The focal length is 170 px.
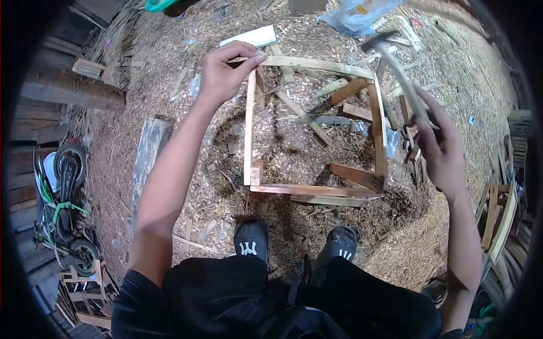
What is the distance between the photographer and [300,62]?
0.253 metres

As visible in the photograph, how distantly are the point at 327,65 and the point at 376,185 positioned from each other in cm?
23.1

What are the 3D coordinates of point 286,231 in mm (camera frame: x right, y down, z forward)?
(40, 182, 536)

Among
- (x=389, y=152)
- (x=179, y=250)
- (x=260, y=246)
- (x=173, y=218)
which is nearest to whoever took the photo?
(x=173, y=218)

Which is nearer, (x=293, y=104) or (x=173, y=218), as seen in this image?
(x=173, y=218)

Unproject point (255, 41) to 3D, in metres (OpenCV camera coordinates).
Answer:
(-0.060, -0.433, 0.441)

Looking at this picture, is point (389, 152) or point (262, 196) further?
point (262, 196)

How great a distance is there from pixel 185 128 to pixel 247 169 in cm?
12.4

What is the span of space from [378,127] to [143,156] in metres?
0.705

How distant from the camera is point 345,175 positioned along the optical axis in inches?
15.80

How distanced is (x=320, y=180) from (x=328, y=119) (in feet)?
0.614

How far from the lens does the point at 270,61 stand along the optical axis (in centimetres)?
25.6

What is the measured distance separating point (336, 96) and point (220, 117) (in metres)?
0.361

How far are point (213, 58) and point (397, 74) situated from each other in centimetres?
26.4

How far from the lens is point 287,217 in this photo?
0.534 meters

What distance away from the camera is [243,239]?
514 mm

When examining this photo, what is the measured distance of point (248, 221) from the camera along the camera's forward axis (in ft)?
1.765

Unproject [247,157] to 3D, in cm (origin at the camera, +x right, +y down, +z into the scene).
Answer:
(-4.2, -2.8, 27.2)

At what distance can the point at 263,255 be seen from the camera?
1.654 feet

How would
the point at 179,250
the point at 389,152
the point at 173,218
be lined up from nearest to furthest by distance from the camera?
1. the point at 173,218
2. the point at 389,152
3. the point at 179,250

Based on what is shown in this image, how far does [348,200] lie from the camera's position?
473 millimetres

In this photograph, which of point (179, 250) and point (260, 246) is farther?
point (179, 250)

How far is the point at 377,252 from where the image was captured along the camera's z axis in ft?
1.719
